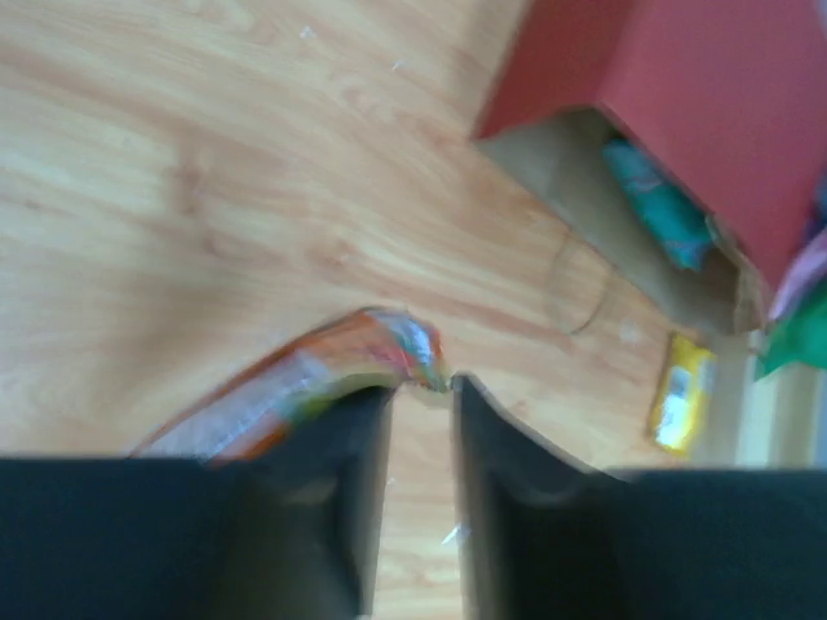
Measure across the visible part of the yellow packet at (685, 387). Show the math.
Physical span ≈ 11.5 cm
Opposite edges: (668, 449), (697, 345)
Span in the image = √((697 - 668)² + (449 - 345)²) = 108 px
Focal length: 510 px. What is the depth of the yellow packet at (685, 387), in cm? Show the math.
Distance = focal length × physical span / span in the image = 510 × 11.5 / 108 = 54.3 cm
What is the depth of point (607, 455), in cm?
47.6
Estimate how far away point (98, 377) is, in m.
0.238
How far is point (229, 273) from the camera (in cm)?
27.2
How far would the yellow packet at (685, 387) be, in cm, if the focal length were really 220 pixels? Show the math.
Distance = focal length × physical span / span in the image = 220 × 11.5 / 108 = 23.4 cm
